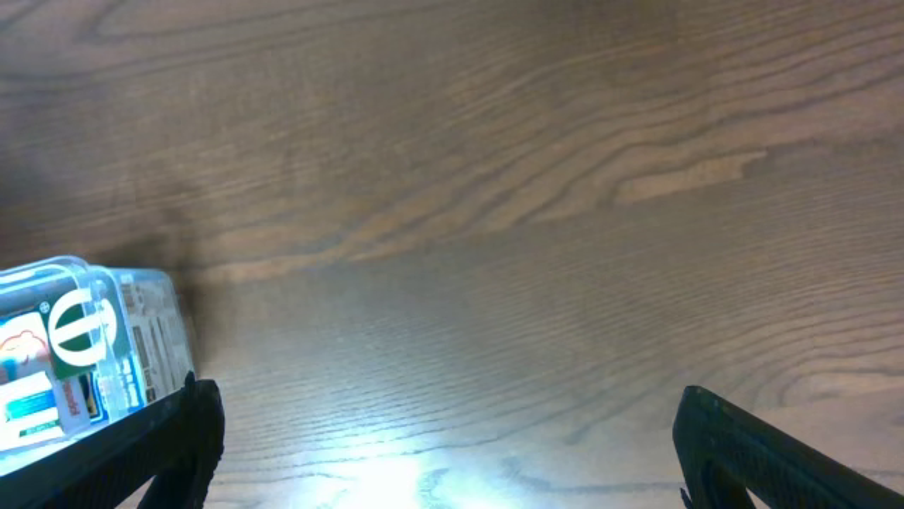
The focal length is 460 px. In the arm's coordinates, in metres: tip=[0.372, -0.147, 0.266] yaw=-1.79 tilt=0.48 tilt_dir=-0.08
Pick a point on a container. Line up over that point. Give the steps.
Container: pixel (82, 368)
Going straight down, the gripper lands at: (473, 311)
Offset right in the picture: about -0.278 m
Offset up in the picture: about -0.040 m
Picture right, in the arm's axes = (cos(yaw), sin(yaw)) = (cos(-1.79), sin(-1.79)) = (-0.217, -0.976)
Picture up, in the arm's axes = (-sin(yaw), cos(yaw)) = (0.976, -0.217)
Move = offset right * picture right + offset up * picture up = -0.278 * (-0.217, -0.976) + (-0.040) * (0.976, -0.217) = (0.021, 0.280) m
Goal = tip + move = (0.372, -0.147) + (0.021, 0.280) = (0.393, 0.133) m
Distance to move = sqrt(0.021^2 + 0.280^2) = 0.281 m
Lined up before the move (within 0.02 m)? 0.281 >= 0.02, so no
